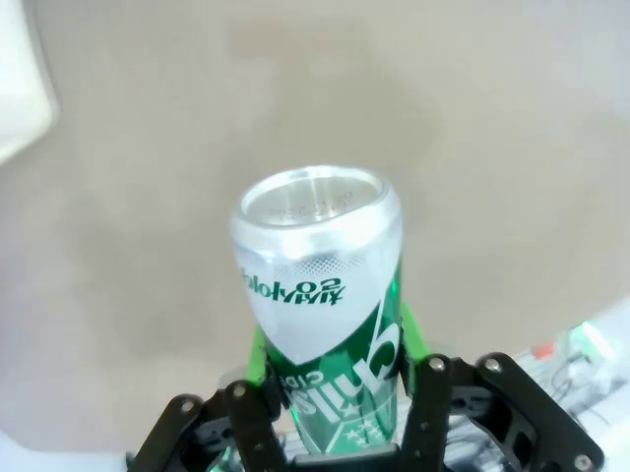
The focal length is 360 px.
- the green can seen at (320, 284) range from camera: 9.6 cm.
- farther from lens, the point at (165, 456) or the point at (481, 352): The point at (481, 352).
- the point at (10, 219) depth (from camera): 20.5 cm.
